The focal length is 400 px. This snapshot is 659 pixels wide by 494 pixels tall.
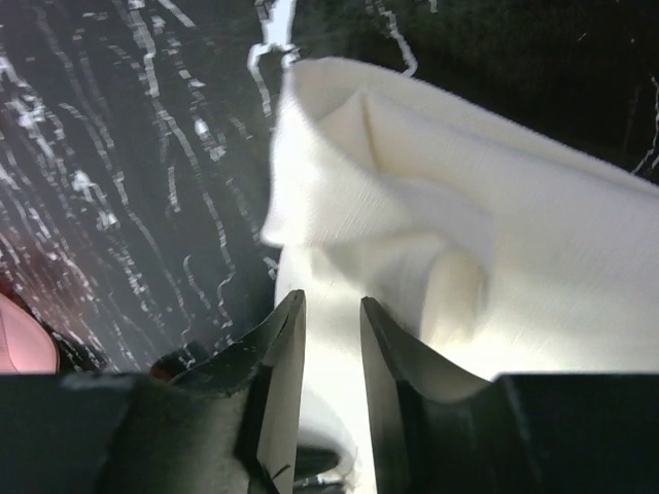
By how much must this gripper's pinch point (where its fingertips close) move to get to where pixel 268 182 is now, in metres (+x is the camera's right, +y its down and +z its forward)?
(-0.026, -0.049, 0.023)

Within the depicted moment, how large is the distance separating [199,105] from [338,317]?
10.7 centimetres

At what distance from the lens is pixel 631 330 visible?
0.388ft

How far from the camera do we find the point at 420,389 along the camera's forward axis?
0.07 metres

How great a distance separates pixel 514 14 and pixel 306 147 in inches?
2.68

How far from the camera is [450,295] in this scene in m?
0.14

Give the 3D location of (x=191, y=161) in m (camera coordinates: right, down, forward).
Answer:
(-0.068, -0.043, 0.192)

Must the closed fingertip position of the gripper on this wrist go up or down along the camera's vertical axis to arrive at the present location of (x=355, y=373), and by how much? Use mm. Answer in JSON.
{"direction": "down", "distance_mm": 39}

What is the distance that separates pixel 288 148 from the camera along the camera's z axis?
0.450 feet

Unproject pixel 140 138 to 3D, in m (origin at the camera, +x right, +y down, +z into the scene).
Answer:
(-0.098, -0.058, 0.204)

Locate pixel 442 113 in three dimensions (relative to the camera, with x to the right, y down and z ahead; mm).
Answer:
(32, -40, 117)

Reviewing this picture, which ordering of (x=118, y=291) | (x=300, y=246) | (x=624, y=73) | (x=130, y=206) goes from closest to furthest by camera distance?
(x=624, y=73), (x=300, y=246), (x=130, y=206), (x=118, y=291)

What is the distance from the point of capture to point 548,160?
0.358 feet

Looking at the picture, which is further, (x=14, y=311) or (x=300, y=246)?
(x=14, y=311)

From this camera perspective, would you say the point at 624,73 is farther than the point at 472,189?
No

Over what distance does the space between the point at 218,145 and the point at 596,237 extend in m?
0.15

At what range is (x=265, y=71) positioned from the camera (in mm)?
144

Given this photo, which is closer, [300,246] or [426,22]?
[426,22]

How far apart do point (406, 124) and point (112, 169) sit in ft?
0.62

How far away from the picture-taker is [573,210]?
0.363 feet

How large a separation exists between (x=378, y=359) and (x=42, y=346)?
23.67 inches

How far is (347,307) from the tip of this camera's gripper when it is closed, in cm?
1.7

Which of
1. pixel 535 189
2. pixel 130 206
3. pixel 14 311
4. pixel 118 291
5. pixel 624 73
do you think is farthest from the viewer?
pixel 14 311

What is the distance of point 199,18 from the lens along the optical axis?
14.7 cm

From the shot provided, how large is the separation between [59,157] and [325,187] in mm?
221

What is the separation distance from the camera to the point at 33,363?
0.53 m

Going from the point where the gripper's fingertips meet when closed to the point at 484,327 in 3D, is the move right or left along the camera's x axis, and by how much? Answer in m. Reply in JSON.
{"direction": "right", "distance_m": 0.055}
